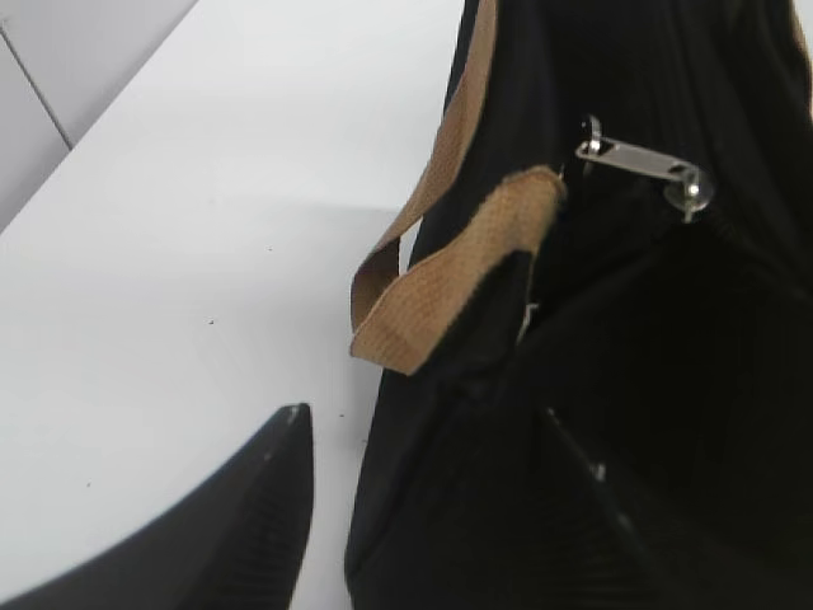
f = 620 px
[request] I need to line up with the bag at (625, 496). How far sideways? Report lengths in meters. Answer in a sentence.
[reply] The side offset from the fingertips to the bag at (625, 496) works out to 0.027 m right.
